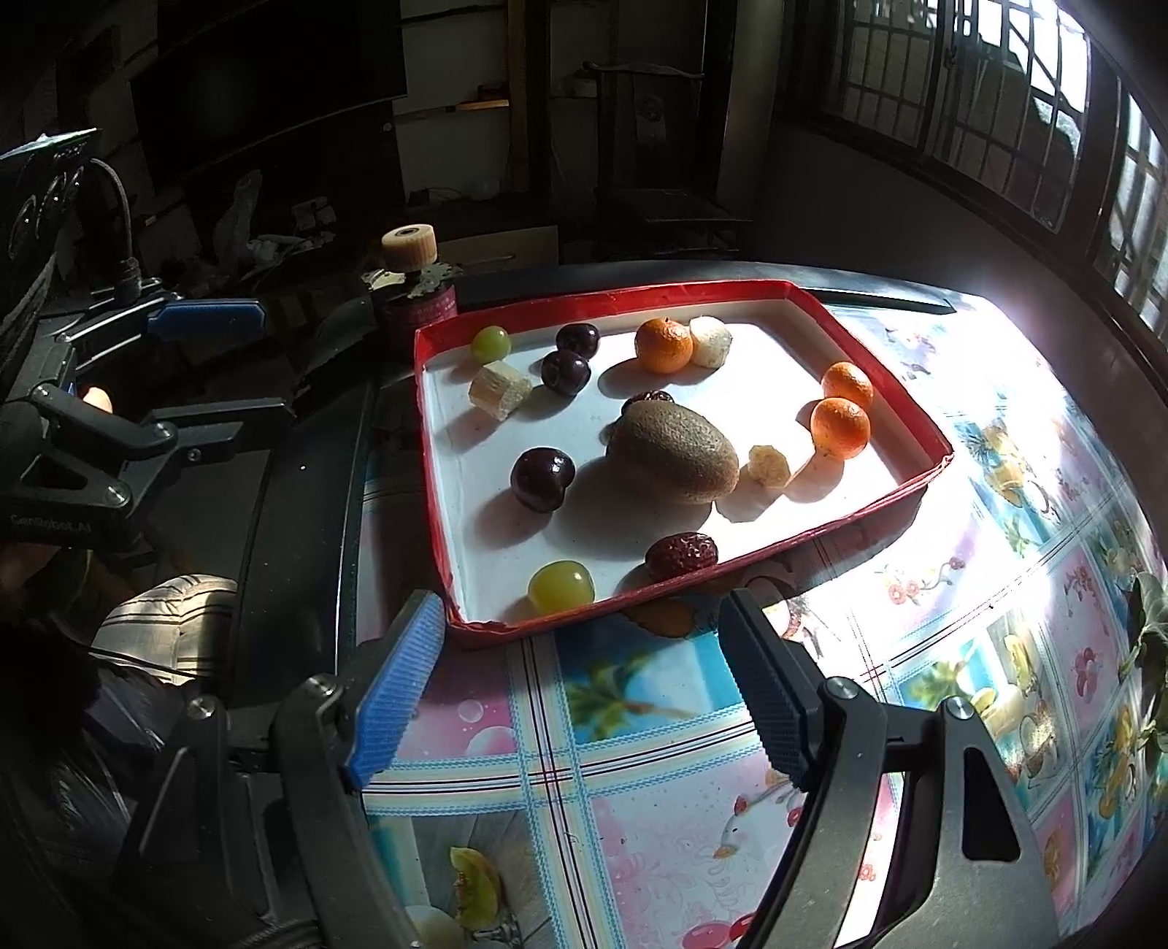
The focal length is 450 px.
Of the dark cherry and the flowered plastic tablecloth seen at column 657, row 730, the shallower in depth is the flowered plastic tablecloth.
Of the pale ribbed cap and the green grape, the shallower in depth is the green grape.
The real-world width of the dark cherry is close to 0.03 m.
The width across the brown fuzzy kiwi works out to 0.06 m.
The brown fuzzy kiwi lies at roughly 0.19 m from the camera.
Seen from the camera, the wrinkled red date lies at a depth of 0.18 m.
